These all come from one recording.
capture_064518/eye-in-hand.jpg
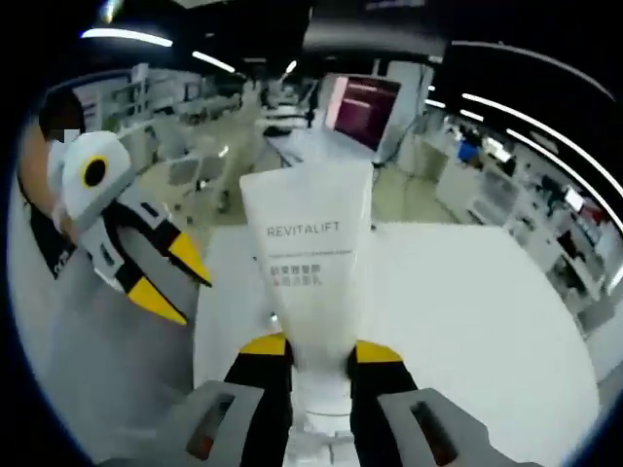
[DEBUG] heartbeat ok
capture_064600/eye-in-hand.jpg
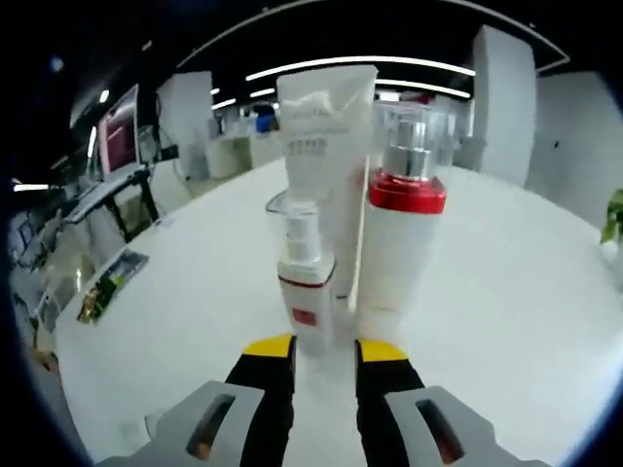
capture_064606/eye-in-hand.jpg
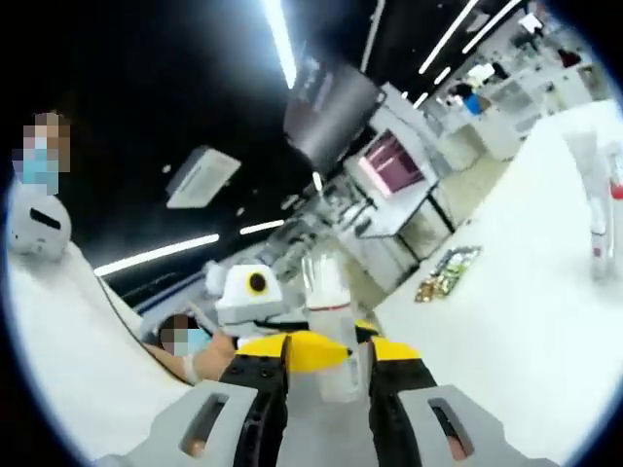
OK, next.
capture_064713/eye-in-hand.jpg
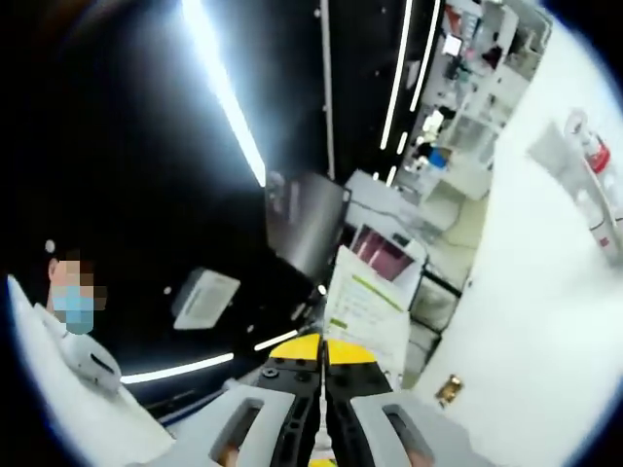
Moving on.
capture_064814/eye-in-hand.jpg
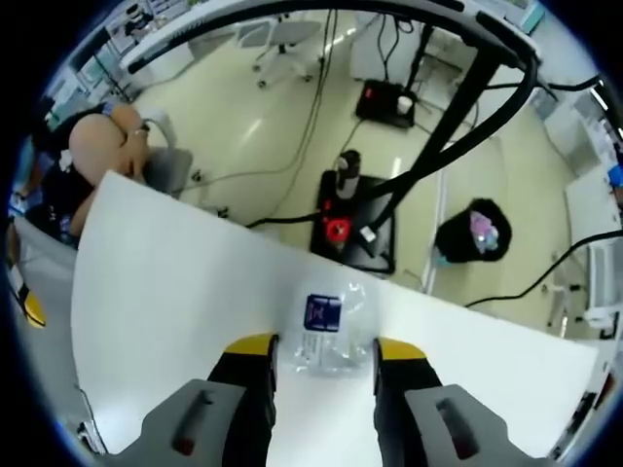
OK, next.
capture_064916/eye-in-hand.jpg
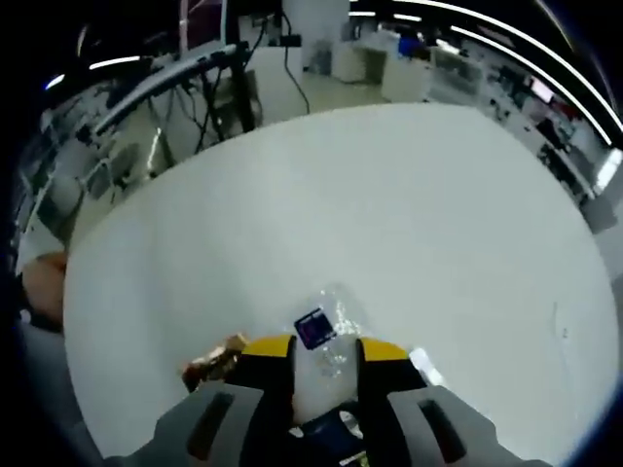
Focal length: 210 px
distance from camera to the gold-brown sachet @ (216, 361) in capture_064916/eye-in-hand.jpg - 4.2 in
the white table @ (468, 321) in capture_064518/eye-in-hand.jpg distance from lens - 12.5 in
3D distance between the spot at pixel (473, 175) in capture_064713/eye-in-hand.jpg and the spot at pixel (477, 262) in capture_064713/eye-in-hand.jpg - 88.9 in
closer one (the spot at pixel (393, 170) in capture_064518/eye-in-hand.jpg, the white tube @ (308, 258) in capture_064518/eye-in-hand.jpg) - the white tube @ (308, 258) in capture_064518/eye-in-hand.jpg
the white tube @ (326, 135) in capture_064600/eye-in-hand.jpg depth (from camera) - 3.7 in
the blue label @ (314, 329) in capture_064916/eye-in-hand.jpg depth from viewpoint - 4.9 in
